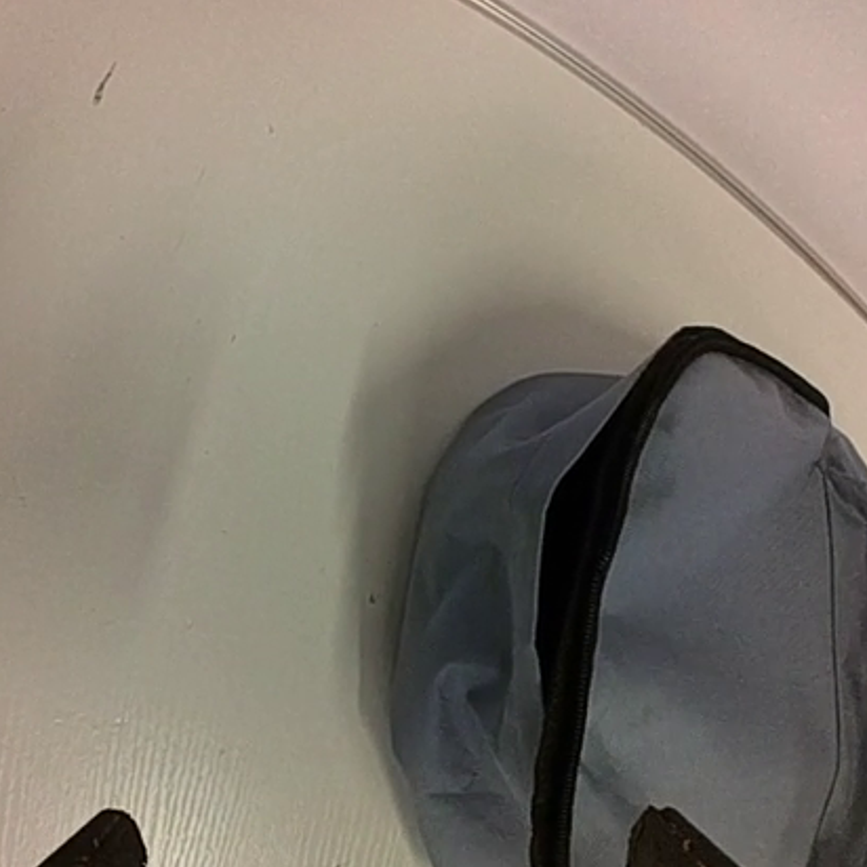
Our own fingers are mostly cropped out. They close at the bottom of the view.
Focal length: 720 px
TCP lateral offset to the bag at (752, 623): 139 mm to the right.
the bag ahead of fingertips along the tool axis: 145 mm.
